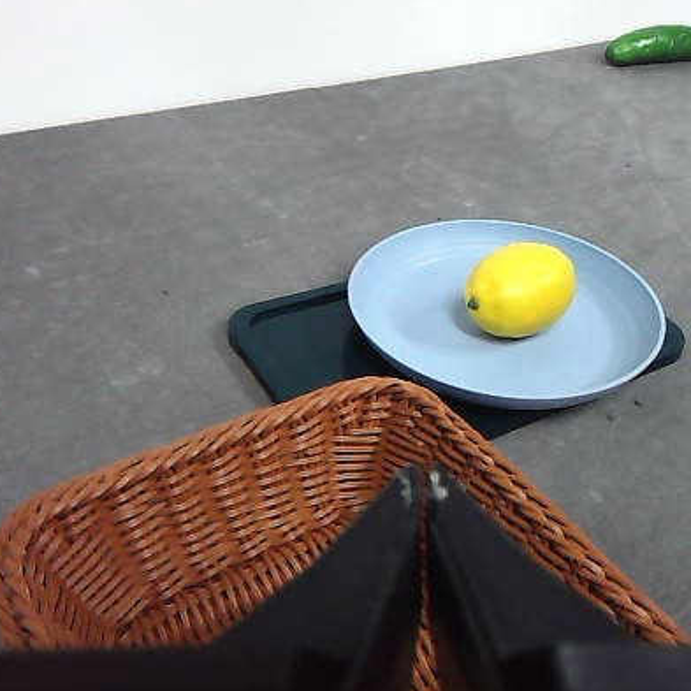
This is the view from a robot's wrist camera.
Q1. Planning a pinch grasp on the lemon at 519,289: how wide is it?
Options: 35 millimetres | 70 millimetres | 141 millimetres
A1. 70 millimetres

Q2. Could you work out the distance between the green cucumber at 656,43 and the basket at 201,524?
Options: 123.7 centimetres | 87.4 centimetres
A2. 87.4 centimetres

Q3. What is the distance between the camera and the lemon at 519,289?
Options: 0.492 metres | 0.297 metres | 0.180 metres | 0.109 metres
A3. 0.492 metres

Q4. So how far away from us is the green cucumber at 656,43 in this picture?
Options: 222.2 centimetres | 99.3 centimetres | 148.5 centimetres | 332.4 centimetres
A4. 99.3 centimetres

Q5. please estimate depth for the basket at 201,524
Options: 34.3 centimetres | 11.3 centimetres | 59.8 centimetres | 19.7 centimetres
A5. 34.3 centimetres

